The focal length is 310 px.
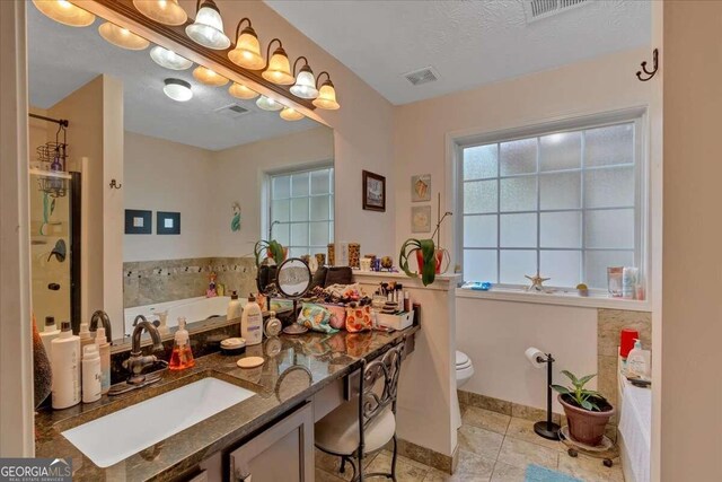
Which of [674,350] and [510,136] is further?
[510,136]

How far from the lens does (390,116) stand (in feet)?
9.43

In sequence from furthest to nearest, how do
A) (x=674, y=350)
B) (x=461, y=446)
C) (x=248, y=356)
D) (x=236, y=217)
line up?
(x=461, y=446)
(x=236, y=217)
(x=248, y=356)
(x=674, y=350)

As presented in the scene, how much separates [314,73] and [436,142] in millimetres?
1221

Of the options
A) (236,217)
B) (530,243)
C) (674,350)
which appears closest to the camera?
(674,350)

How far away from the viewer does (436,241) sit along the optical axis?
8.98 ft

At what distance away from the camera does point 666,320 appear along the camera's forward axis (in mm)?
673

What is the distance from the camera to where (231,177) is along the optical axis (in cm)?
156

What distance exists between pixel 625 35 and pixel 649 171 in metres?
0.86

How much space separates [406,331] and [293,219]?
94 centimetres

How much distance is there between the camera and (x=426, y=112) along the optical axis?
277cm

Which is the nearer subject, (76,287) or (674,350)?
(674,350)

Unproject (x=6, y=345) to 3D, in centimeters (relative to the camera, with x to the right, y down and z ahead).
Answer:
(-43, 13, 37)

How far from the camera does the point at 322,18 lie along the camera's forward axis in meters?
1.78

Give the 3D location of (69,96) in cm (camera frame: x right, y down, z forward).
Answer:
(-95, -47, 101)

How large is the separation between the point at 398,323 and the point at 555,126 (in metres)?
1.97

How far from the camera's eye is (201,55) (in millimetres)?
1357

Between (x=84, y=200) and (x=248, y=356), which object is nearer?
(x=84, y=200)

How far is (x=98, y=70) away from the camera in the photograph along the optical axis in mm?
1096

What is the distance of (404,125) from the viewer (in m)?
2.88

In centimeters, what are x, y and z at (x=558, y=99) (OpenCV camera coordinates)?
(147, -105, 229)

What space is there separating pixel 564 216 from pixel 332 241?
1.81 metres

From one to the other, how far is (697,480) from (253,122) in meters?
2.00
